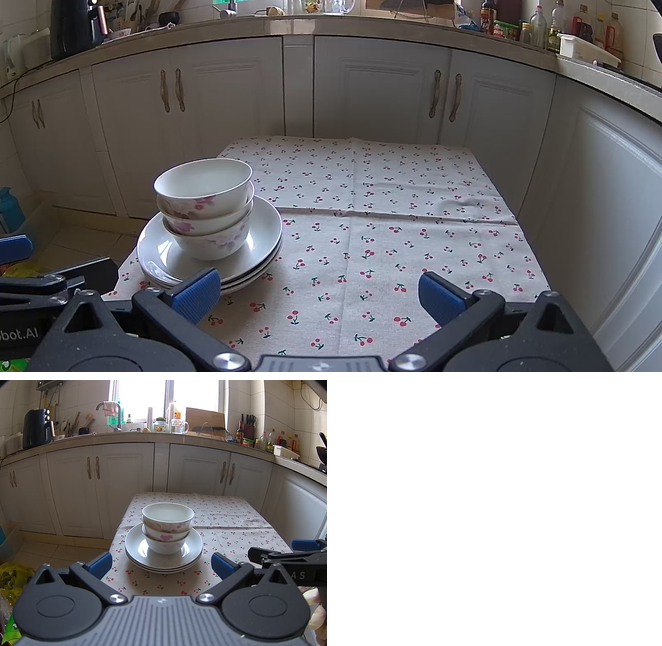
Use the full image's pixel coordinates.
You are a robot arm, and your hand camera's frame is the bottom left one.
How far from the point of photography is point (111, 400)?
3.394ft

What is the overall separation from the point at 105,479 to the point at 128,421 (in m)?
0.676

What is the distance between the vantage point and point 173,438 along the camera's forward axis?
72.9 centimetres

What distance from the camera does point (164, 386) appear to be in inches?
40.51

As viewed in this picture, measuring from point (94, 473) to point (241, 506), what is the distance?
837mm

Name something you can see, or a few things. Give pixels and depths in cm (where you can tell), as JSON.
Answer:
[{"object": "cherry-print table", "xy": [235, 531], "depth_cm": 46.0}, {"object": "black appliance", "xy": [37, 429]}]

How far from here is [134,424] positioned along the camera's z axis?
1122mm

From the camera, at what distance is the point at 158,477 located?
0.879 metres

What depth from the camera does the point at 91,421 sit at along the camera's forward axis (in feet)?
3.446

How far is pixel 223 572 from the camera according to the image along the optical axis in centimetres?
10.9

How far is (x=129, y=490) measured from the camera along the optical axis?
2.992 feet

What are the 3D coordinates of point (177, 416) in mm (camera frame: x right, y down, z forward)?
(127, -872, 1104)

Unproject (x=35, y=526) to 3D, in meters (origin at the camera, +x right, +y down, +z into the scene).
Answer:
(-1.123, 0.077, 1.004)

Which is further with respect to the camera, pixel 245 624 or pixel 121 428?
pixel 121 428

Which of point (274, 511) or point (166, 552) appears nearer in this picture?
point (166, 552)

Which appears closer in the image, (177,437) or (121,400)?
(177,437)

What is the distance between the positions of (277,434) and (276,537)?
109.4 cm

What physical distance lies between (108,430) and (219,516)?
1.161 metres
